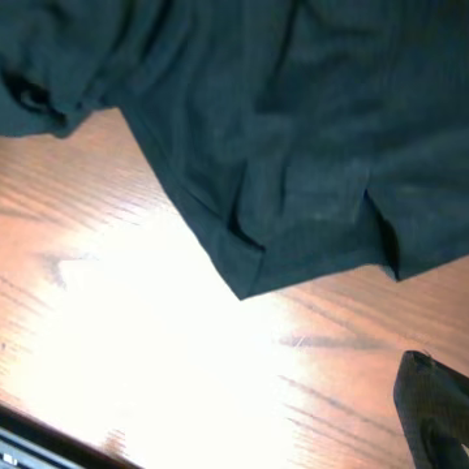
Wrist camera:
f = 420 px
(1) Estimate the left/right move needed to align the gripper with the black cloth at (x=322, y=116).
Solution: 102 millimeters right
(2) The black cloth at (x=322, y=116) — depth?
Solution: 315 millimeters
